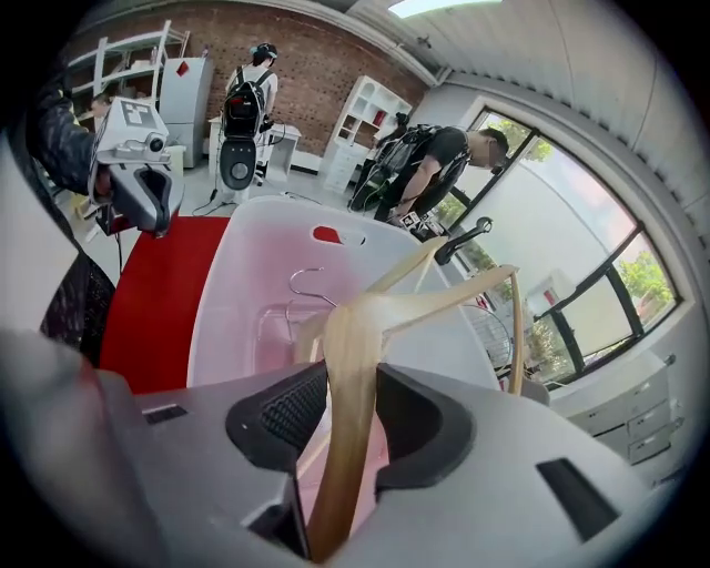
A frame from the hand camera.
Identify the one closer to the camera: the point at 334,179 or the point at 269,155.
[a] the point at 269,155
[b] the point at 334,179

a

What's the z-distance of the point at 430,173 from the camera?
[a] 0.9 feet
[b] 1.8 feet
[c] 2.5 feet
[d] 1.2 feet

c

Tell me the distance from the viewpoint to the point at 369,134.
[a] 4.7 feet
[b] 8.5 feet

b

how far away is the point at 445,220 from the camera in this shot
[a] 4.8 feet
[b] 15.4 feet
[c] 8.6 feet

c

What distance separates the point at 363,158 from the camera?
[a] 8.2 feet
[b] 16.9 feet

a

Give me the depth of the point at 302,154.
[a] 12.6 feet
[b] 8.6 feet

b

